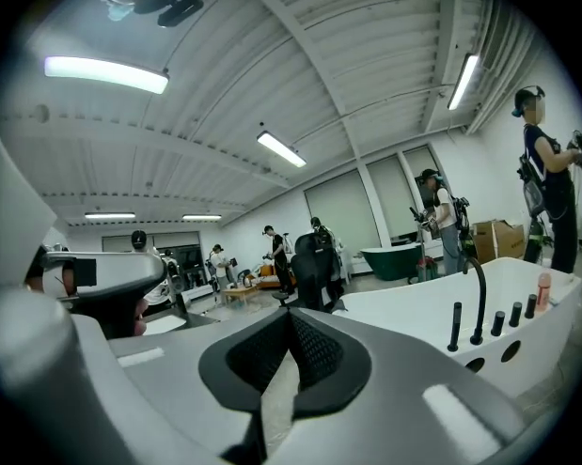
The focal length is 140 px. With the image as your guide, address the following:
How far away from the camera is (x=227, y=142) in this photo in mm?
1851

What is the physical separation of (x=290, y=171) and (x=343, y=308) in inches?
121.80

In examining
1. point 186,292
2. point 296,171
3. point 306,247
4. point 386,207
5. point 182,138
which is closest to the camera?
point 306,247

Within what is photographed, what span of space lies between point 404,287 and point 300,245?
0.874 meters

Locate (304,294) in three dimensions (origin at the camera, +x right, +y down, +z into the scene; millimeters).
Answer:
(113, 531, 1154)

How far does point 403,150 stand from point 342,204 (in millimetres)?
1906

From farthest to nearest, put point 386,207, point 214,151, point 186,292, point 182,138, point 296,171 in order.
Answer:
point 186,292
point 296,171
point 386,207
point 214,151
point 182,138

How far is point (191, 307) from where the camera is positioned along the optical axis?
10.445 ft

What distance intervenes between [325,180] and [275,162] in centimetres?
141.2

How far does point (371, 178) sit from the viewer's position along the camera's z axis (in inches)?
114.54

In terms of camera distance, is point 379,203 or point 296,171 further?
point 296,171

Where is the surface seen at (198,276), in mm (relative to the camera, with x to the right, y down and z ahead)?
(-3327, 1588, 4481)

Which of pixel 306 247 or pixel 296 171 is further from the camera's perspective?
pixel 296 171

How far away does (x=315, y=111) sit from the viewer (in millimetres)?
1673

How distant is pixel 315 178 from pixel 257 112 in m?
2.339

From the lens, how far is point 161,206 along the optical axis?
8.423 feet

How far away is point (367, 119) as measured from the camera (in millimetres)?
1896

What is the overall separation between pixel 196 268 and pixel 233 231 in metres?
1.920

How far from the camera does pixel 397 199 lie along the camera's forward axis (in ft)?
8.702

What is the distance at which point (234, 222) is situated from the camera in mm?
5189

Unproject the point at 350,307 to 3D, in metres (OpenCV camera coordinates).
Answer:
(0.432, 0.546, 0.919)

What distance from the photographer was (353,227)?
10.507ft

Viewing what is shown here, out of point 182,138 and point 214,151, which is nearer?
point 182,138
